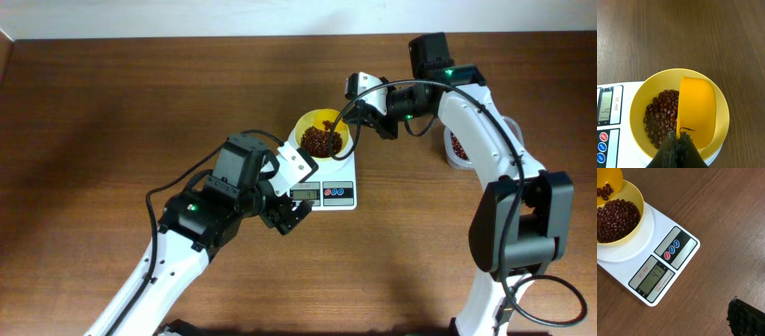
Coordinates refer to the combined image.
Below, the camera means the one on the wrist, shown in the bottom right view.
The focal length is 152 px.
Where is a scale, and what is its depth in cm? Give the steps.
Position in the image: (656, 263)
Edges: (614, 277), (662, 214)
Apparent span = √((662 - 614)² + (277 - 214)²) = 79 px
True span ≈ 15.1 cm
Distance = focal length · true span / apparent span = 152 · 15.1 / 79 = 29.1 cm
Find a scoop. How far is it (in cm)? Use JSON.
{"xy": [597, 185], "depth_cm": 20.4}
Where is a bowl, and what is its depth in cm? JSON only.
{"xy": [607, 219], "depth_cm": 27.0}
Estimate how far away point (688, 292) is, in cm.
27.9
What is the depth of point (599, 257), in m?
0.266
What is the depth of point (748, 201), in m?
0.329
